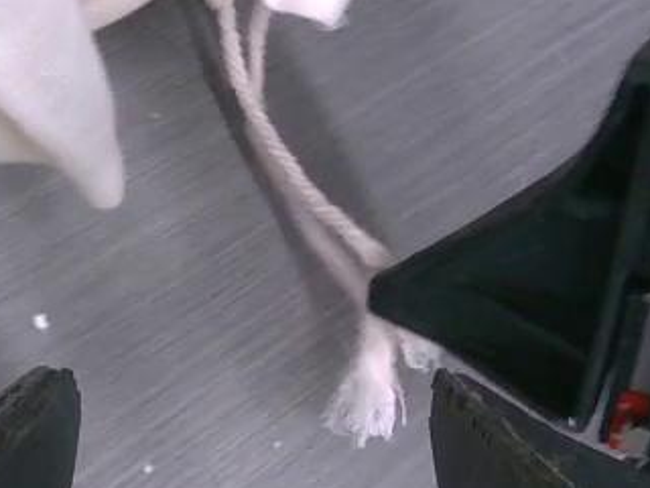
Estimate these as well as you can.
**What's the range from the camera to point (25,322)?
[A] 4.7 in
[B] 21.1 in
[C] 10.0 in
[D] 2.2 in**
[C]

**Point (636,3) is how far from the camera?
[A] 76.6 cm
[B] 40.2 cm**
[B]

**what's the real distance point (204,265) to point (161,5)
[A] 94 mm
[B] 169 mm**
[A]

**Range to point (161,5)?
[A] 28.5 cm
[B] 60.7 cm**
[A]

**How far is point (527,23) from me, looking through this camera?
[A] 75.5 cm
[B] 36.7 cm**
[B]

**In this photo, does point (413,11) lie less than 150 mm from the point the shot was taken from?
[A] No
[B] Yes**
[A]

